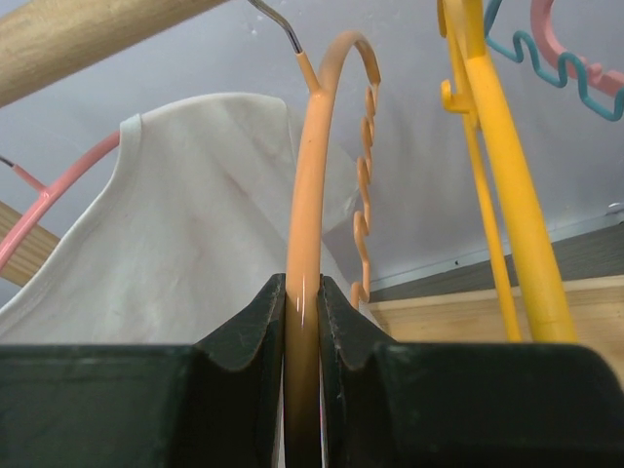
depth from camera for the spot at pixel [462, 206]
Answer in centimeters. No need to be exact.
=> Approx. 57 centimeters
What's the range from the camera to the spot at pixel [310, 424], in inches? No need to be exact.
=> Approx. 4 inches
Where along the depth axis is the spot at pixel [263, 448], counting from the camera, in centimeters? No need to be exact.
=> Approx. 7 centimeters
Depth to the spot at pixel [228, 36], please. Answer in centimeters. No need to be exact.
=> Approx. 38 centimeters
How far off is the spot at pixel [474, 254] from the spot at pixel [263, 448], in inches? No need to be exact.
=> Approx. 25 inches
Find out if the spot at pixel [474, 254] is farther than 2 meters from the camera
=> No
